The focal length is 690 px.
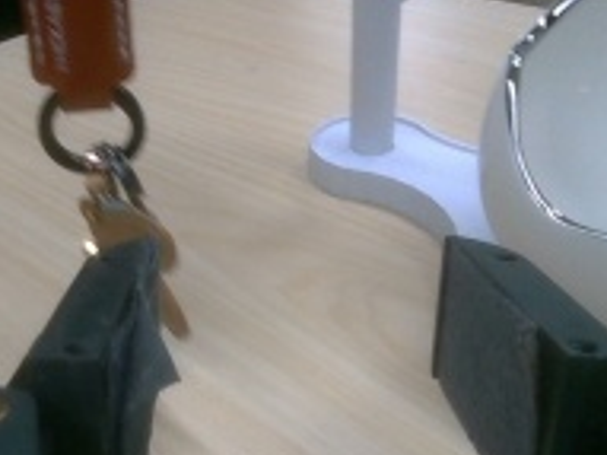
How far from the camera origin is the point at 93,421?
69mm

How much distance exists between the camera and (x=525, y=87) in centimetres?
21.6

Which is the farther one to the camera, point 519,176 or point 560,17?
point 560,17

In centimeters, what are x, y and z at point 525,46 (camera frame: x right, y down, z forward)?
(6.6, -5.4, 21.6)

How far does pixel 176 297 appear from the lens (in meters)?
0.260

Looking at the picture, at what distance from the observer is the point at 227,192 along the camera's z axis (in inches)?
12.56

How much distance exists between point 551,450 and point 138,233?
0.417 ft

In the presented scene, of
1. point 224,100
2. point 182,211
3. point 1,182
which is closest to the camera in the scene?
point 182,211

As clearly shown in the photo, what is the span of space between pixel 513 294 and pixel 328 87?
0.337 m

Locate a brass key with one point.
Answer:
(125,233)

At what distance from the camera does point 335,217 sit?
301 millimetres

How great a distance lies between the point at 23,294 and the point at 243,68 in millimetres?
226

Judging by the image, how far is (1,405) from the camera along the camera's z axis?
0.065 metres

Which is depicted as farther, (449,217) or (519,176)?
(449,217)

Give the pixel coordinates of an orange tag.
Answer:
[74,14]

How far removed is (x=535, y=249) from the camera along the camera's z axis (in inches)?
7.47

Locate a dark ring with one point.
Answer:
(90, 128)

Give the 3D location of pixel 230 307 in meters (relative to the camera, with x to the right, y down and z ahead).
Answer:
(-0.028, 0.030, 0.255)

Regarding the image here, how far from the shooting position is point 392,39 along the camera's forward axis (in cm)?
29.3

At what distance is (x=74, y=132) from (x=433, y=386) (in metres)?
0.245
